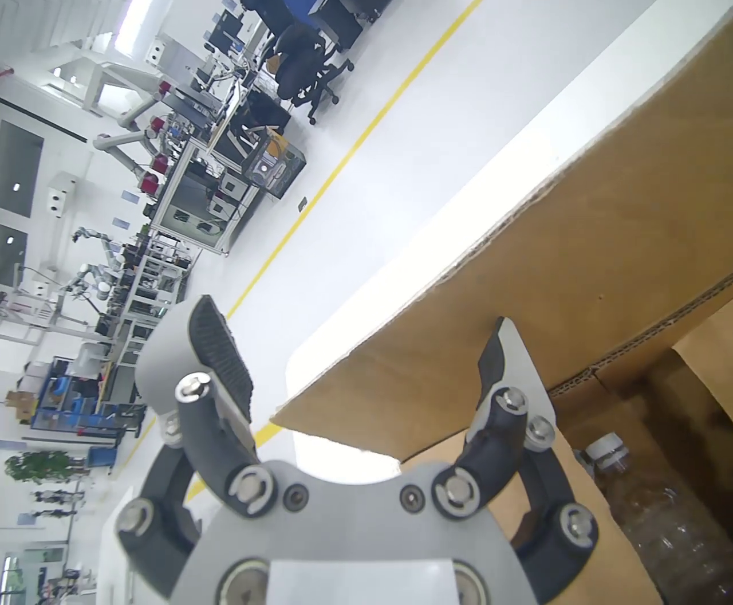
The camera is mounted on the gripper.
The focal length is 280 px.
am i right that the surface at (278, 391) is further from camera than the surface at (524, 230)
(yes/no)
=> Yes.
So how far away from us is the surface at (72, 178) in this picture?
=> 15.1 feet.
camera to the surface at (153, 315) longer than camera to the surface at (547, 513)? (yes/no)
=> Yes.
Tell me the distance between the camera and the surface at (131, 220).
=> 16.4 feet.
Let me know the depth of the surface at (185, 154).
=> 8.6 feet.
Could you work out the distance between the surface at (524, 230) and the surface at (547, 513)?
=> 0.3 feet.
